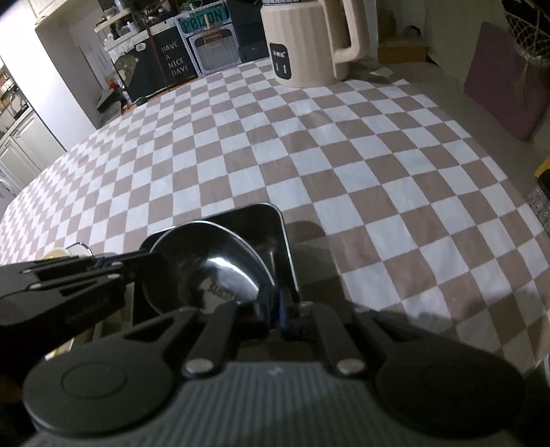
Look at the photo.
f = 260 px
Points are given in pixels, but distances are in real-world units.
**Calculate the distance from the spot at pixel 214,288 to the spot at pixel 228,329.**
~12.5 cm

**distance from camera to the spot at pixel 477,136?**
~124.2 cm

**How much farther away does the spot at pixel 82,157 sit than the spot at pixel 215,336?**
~39.4 cm

**Estimate the real-world distance between the spot at pixel 477,136 and the spot at pixel 226,108.**
~175.0 cm

